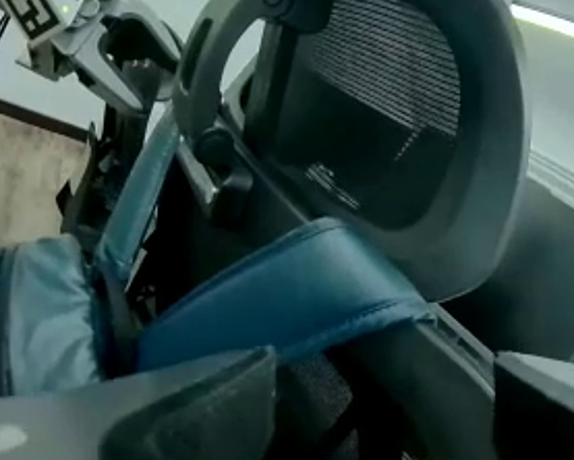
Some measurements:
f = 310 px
distance the point at (162, 127) to the point at (492, 289) (mm):
549
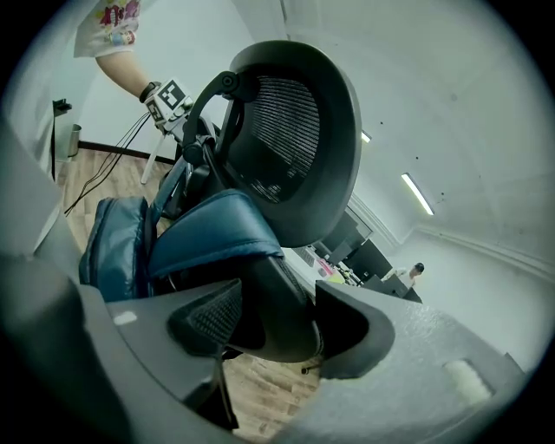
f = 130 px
distance the point at (382, 140) to the point at (354, 242) (mm):
2619
